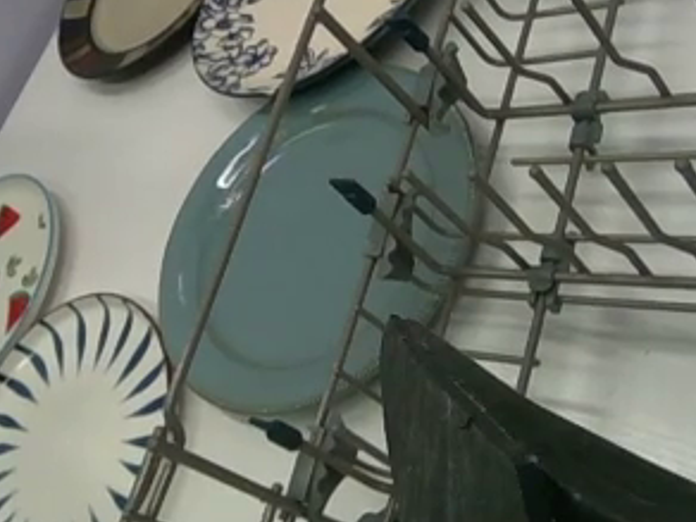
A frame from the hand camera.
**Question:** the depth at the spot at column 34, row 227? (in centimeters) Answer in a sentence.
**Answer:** The z-distance from the camera to the spot at column 34, row 227 is 73.3 cm.

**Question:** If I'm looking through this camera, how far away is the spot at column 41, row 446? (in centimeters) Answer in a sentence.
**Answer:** The distance from the camera to the spot at column 41, row 446 is 61.0 cm.

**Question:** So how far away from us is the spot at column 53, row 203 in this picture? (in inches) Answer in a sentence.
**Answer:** The range from the camera to the spot at column 53, row 203 is 28.3 in.

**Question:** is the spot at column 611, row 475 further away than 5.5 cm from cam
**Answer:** yes

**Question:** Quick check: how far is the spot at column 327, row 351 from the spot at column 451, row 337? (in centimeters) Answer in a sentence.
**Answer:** Taking depth into account, the spot at column 327, row 351 and the spot at column 451, row 337 are 7.0 cm apart.

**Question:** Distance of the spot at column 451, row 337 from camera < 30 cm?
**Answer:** no

